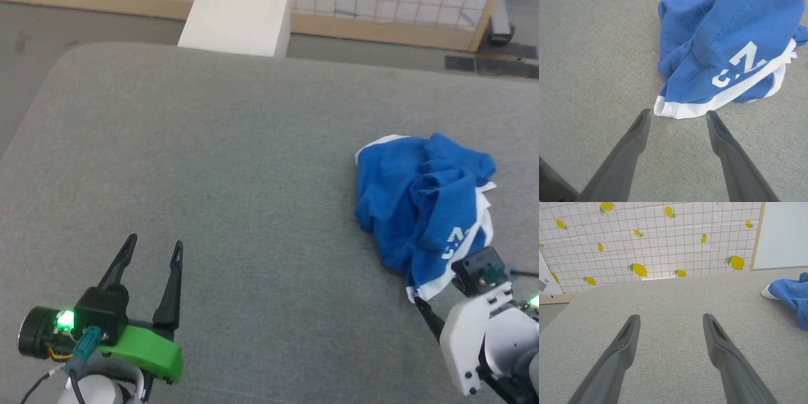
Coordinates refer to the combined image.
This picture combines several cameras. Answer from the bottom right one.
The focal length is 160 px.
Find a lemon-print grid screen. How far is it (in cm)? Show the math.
Position in the image: (652, 237)
Edge pixels: (542, 249), (759, 220)
Size in the image = sqrt((759 - 542)^2 + (249 - 220)^2) = 219 px
Physical size ≈ 122.5 cm
Depth = focal length * physical size / size in the image = 160 * 122.5 / 219 = 89.5 cm
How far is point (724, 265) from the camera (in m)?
0.959
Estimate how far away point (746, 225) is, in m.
0.833
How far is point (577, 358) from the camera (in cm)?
26.9
